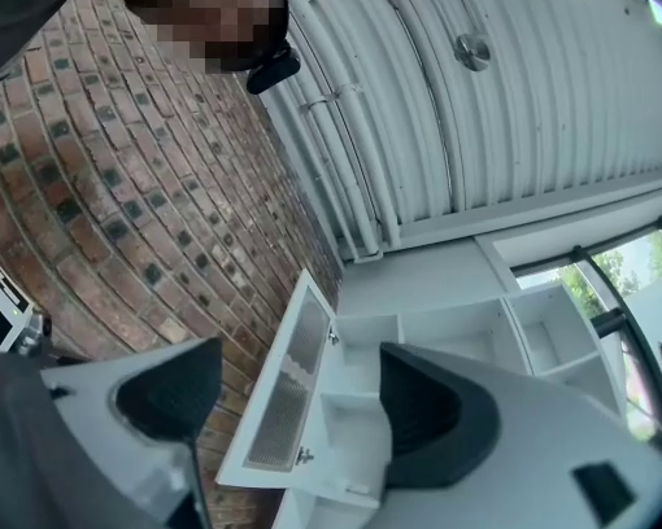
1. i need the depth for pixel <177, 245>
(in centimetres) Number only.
37.7
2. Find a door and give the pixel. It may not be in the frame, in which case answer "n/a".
<287, 366>
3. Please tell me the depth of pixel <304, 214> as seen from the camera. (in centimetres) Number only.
106.5
